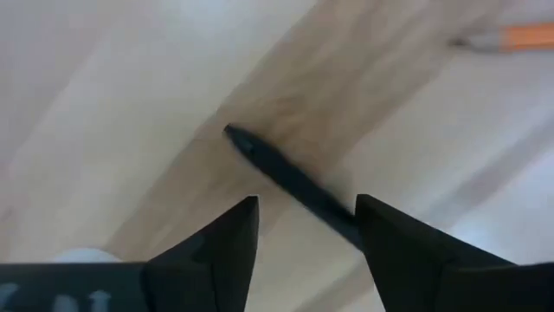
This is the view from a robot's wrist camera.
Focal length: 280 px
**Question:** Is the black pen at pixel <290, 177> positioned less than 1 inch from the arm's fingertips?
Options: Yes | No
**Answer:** Yes

